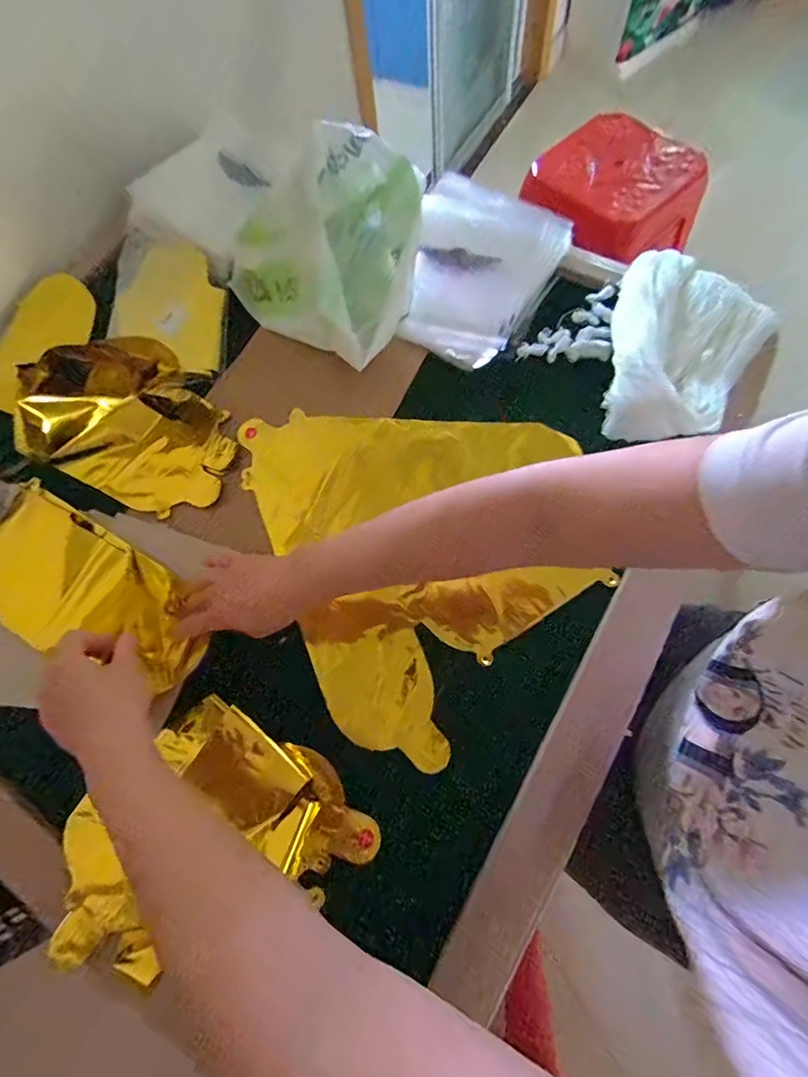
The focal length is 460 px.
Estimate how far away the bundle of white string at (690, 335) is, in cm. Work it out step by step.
Opposite edges: (670, 250), (670, 438)
Physical size ≈ 21.4 cm
Size in pixels = 438 - 250 = 188 px
Depth = focal length * physical size / size in pixels = 460 * 21.4 / 188 = 52.4 cm
